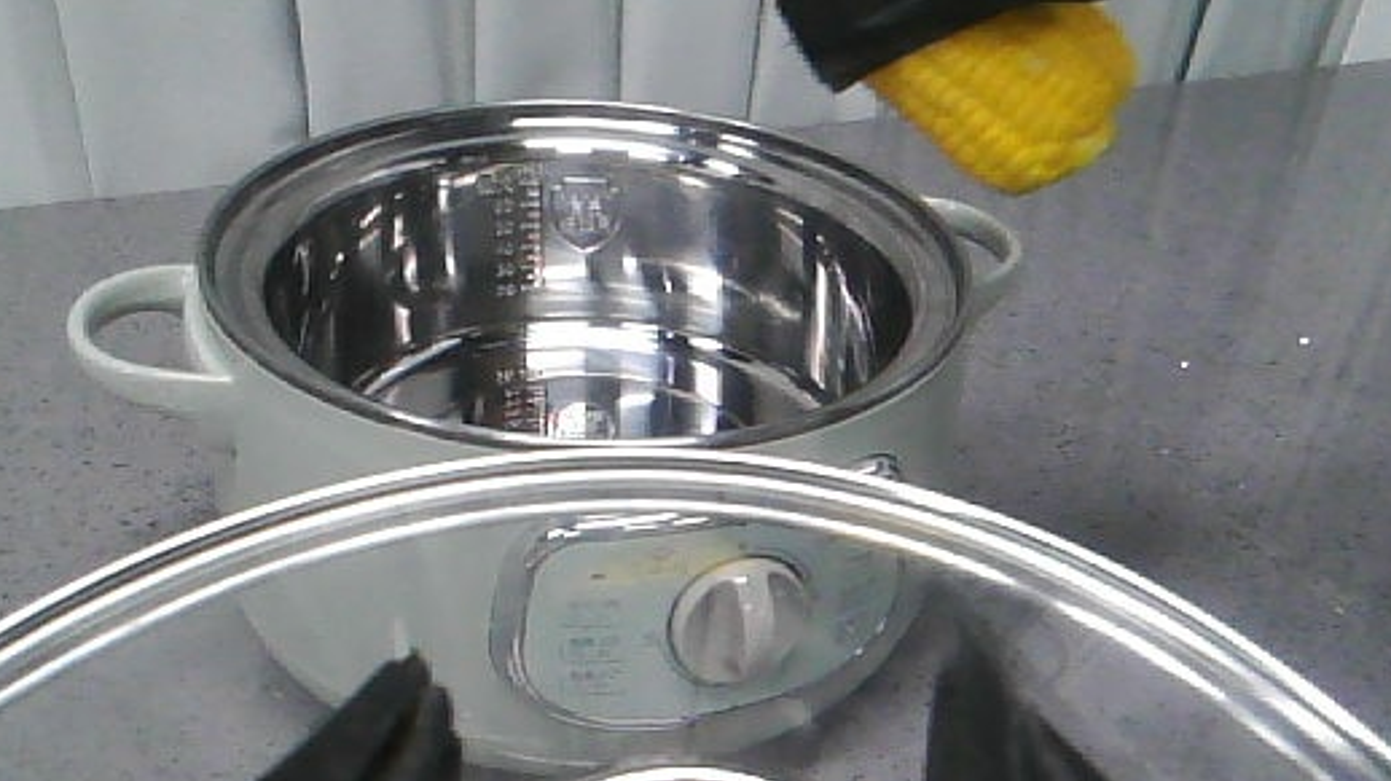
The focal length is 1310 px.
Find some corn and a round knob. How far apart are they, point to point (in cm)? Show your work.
Corn: at (1019, 95), depth ≈ 30.9 cm
Round knob: at (737, 618), depth ≈ 33.2 cm
Gap in the image plane ≈ 14.1 cm
Depth gap = 33.2 − 30.9 = 2.3 cm
Straight-line distance = √(gap in the image plane² + depth gap²) = √(14.1² + 2.3²) = 14.3 cm
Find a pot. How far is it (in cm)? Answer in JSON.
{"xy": [476, 283], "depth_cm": 50.5}
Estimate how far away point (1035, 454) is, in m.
0.58
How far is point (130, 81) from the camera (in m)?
0.69
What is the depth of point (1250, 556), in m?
0.53
